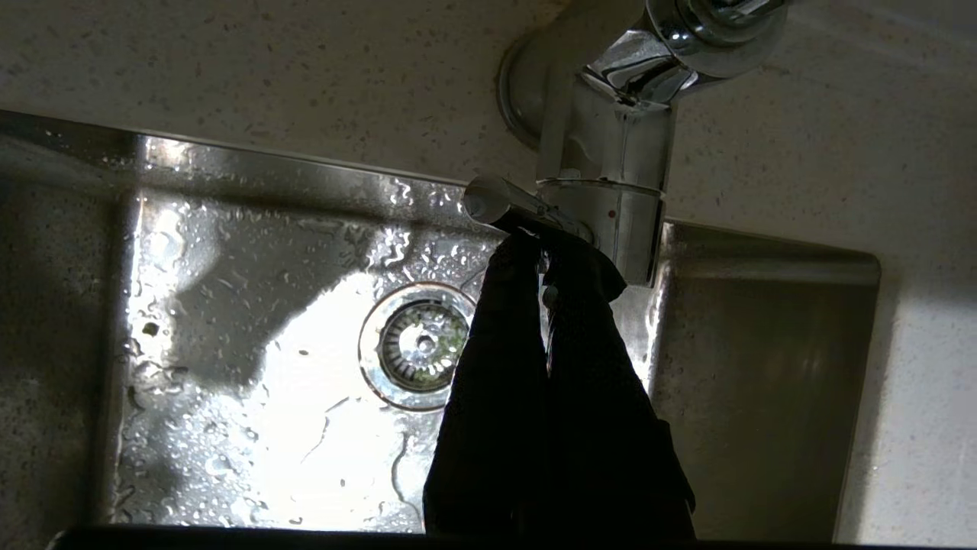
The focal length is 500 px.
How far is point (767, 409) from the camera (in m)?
0.40
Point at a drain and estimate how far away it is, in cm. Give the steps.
Pixel: (415, 327)
Endpoints: (391, 403), (430, 283)
Size in pixels = sqrt((430 - 391)^2 + (403 - 283)^2) = 126 px
Physical size ≈ 11.2 cm
Distance = focal length * physical size / size in pixels = 500 * 11.2 / 126 = 44.4 cm
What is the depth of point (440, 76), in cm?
21.7
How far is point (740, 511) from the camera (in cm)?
41.2
